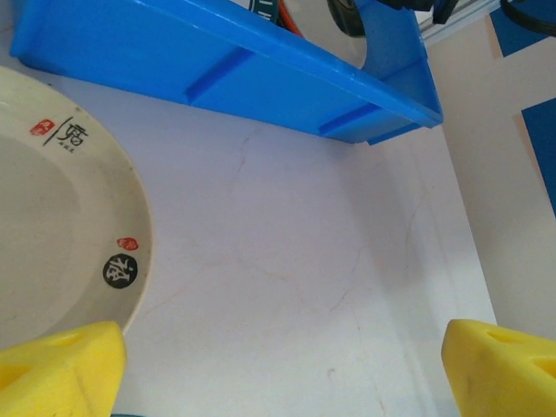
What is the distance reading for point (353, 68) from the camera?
231 millimetres

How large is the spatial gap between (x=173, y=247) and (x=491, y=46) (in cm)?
75.9

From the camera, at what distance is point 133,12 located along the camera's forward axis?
0.488ft

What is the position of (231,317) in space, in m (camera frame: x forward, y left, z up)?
(0.235, 0.031, -0.071)

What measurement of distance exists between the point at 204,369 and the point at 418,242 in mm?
358

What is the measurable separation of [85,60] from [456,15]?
0.774 meters

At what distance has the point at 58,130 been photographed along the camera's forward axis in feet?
0.582

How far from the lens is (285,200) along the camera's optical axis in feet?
0.997

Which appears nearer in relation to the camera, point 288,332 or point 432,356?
point 288,332

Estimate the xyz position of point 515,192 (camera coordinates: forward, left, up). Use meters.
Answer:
(0.668, -0.445, 0.031)

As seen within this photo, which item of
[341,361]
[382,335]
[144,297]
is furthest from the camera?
[382,335]

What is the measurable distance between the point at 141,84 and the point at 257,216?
0.399 ft

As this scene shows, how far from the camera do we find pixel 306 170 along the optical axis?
0.337 m

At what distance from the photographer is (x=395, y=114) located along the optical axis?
31.3 centimetres

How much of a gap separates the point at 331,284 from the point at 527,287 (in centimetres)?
53.4

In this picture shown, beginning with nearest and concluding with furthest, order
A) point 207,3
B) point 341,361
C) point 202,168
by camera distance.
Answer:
1. point 207,3
2. point 202,168
3. point 341,361

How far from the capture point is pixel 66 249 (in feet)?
0.568

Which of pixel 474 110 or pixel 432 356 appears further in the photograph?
pixel 474 110

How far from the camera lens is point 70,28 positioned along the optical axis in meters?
0.155

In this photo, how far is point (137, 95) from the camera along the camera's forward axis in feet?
0.740

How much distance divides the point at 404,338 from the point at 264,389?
0.692 feet

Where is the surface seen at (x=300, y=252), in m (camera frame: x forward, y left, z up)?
(0.301, -0.019, -0.037)

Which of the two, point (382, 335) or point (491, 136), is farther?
point (491, 136)
